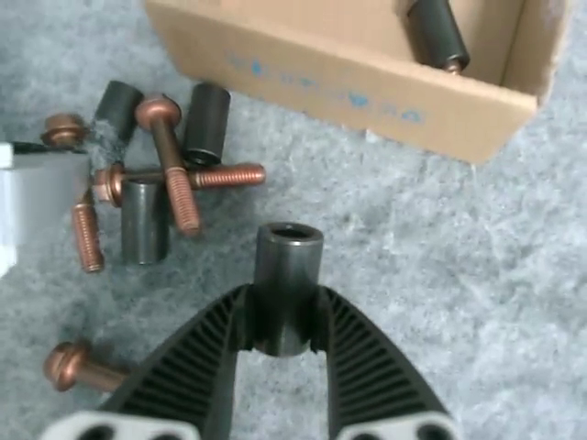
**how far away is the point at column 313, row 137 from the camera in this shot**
19.5 cm

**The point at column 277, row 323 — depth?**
11.6 cm

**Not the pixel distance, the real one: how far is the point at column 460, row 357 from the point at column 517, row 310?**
3.0 cm

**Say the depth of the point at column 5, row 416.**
17.1 cm

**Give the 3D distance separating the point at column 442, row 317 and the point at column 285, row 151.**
10.0 cm

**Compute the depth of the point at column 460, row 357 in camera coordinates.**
16.6 cm

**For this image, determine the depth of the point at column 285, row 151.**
19.4 cm

